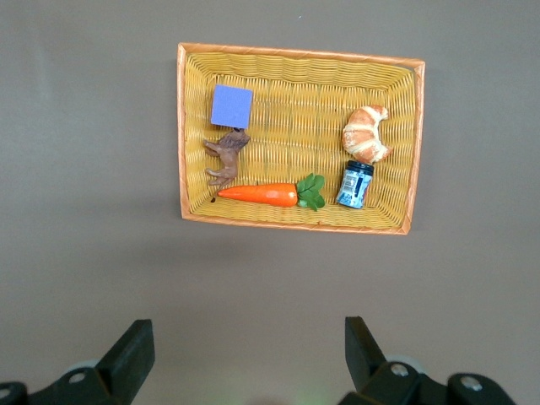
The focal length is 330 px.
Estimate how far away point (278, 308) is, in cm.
63.0
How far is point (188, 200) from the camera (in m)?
0.544
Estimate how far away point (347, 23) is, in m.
0.557
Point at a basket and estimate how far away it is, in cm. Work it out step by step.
Pixel: (308, 92)
Opposite edges: (179, 132), (420, 147)
Size in the image = √((420 − 179)² + (147 − 132)²) = 241 px
Actual size ≈ 39.2 cm
Depth = focal length × actual size / size in the image = 330 × 39.2 / 241 = 53.7 cm
